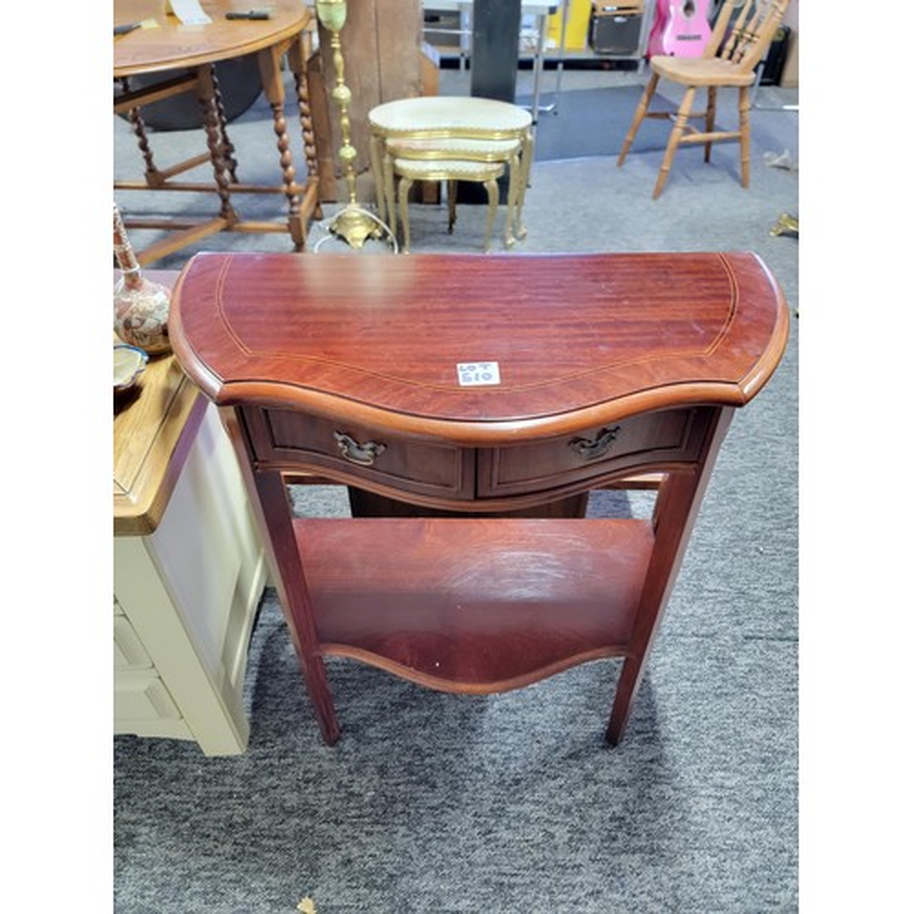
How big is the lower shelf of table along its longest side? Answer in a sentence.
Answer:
It measures roughly 0.56 meters.
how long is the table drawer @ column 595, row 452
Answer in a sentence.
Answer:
I make the table drawer @ column 595, row 452 about 0.29 meters.
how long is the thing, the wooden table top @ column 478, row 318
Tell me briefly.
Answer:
Around 0.75 meters, longest side.
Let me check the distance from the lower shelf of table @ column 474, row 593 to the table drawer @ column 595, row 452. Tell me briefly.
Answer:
About 0.53 meters.
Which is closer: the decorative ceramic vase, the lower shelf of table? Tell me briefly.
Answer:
The decorative ceramic vase, by the look of it.
